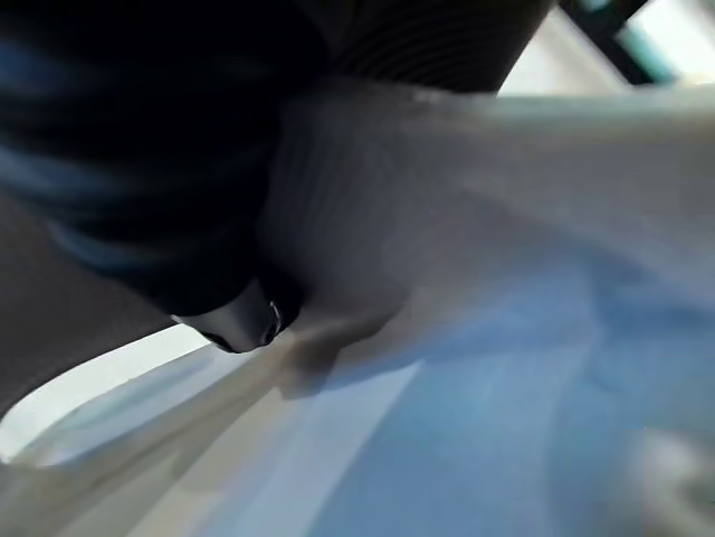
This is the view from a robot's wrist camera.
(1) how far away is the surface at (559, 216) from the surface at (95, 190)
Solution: 89 mm
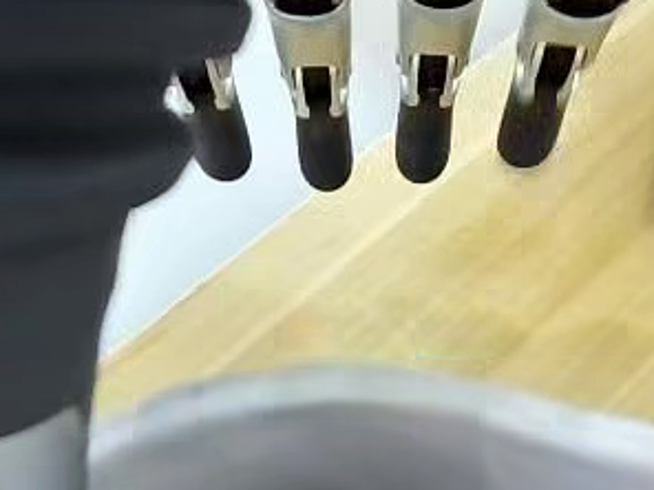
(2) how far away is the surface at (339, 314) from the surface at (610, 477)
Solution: 178 mm
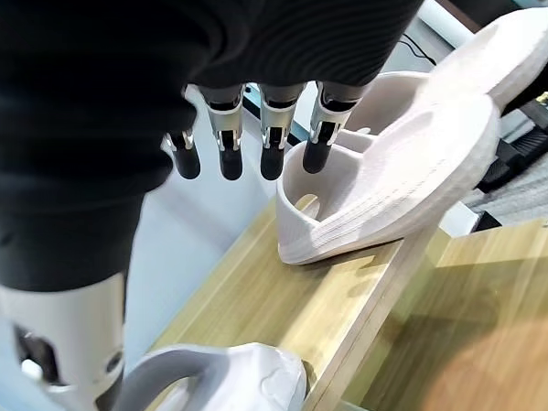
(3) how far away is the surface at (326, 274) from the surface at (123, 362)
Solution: 160 mm
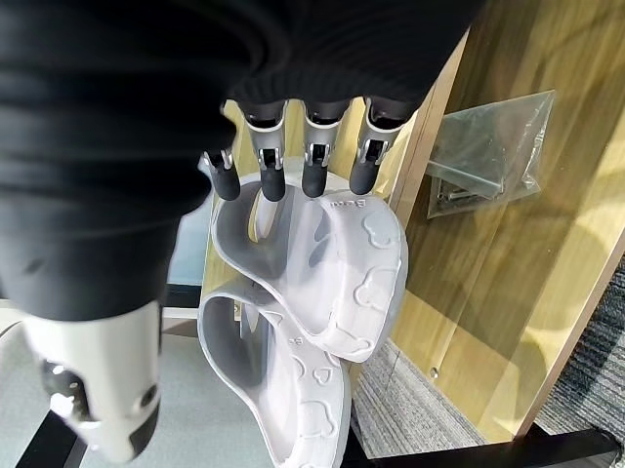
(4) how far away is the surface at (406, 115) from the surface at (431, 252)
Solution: 415 mm
